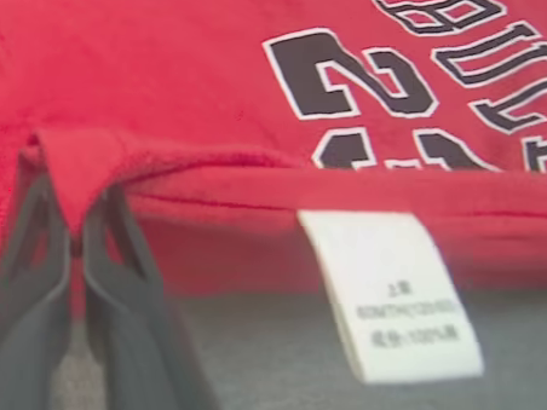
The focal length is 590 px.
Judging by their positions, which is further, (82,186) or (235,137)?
(235,137)

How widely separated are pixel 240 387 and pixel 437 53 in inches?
7.77

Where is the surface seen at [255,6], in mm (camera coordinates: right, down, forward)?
(-7, -91, 276)

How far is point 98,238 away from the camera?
0.082 metres

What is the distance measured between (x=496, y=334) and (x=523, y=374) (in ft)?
0.055

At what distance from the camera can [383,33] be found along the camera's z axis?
1.009ft

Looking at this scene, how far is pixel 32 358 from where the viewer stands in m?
0.065

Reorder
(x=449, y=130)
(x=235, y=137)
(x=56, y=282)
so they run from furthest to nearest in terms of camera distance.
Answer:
1. (x=449, y=130)
2. (x=235, y=137)
3. (x=56, y=282)

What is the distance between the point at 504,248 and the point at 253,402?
0.296ft

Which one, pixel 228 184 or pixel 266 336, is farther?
pixel 266 336

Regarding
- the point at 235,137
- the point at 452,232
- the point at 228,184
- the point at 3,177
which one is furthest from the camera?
the point at 235,137

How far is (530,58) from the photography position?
32.5 cm

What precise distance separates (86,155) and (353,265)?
0.055 metres

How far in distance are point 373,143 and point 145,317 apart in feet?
0.679

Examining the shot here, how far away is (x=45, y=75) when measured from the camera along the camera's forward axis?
20.1cm

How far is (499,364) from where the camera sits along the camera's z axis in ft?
0.847

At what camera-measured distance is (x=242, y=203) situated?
0.381ft

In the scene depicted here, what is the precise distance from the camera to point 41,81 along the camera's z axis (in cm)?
20.0

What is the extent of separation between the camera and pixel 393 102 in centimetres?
28.7

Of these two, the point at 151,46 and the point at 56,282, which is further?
the point at 151,46

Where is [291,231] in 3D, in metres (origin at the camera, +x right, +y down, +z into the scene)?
(0.003, 0.005, 0.126)

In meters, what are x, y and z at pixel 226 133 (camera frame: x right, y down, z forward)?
(-0.017, -0.027, 0.231)

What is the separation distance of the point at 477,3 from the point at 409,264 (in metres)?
0.261
